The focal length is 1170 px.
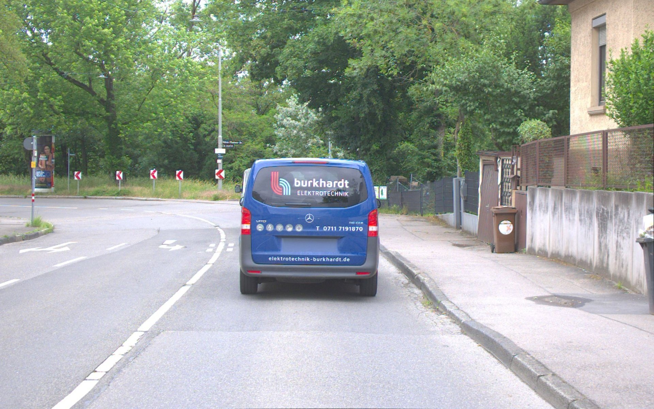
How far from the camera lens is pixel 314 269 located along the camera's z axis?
14.6 m

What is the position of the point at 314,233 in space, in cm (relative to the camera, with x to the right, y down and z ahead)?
(-13, 41, 1462)

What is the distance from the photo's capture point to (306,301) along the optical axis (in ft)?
49.3

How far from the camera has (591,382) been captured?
8.26m

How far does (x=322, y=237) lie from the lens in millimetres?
14622

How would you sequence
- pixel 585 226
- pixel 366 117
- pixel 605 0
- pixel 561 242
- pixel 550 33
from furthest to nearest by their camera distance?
pixel 366 117 > pixel 550 33 > pixel 605 0 > pixel 561 242 > pixel 585 226

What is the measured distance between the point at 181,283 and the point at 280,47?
1219 inches

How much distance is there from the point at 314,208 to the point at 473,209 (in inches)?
657

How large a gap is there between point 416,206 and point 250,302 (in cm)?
2754

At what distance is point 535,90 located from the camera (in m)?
27.9

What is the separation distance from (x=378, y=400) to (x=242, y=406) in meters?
0.97

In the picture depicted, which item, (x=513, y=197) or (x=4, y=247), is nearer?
(x=513, y=197)

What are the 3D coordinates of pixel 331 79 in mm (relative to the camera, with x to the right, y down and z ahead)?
(260, -4922, 47963)

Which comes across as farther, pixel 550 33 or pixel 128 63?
pixel 128 63

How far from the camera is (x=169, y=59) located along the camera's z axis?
68452 mm

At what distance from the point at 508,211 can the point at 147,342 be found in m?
13.0

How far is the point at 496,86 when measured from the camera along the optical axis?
27756 millimetres

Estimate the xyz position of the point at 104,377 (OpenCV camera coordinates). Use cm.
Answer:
(-171, 136, 903)

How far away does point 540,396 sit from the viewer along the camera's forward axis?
836 cm

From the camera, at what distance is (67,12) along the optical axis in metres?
67.6

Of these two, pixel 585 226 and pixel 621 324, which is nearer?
pixel 621 324

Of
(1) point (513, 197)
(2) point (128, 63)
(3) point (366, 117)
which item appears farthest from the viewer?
(2) point (128, 63)

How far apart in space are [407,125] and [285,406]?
40009 millimetres
